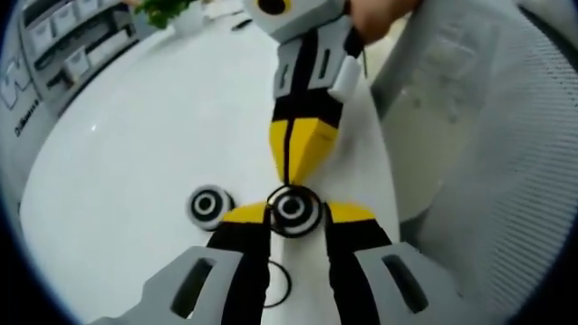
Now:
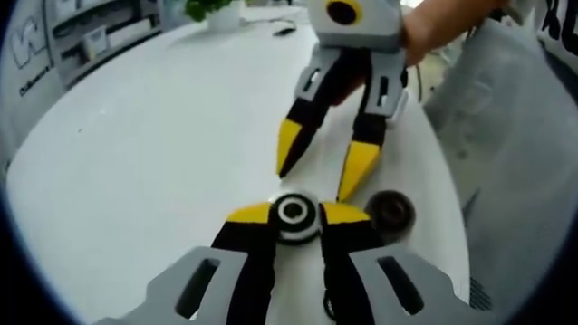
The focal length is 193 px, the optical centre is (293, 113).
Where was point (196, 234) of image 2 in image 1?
[154, 224]
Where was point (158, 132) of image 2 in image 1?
[129, 146]
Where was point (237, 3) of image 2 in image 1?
[197, 3]
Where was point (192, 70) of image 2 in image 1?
[157, 81]
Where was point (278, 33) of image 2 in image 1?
[237, 27]
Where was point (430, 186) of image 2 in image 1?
[359, 174]
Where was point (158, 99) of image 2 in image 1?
[130, 115]
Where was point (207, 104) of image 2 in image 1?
[164, 114]
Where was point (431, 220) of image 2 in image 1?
hidden
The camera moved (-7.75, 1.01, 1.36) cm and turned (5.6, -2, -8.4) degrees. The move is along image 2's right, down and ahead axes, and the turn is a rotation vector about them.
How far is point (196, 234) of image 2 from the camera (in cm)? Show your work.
In image 1: (154, 224)
Lens distortion: too large to triangulate
Depth ≈ 11.3 cm
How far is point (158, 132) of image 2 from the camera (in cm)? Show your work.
In image 1: (129, 146)
Lens distortion: too large to triangulate
Depth ≈ 20.7 cm
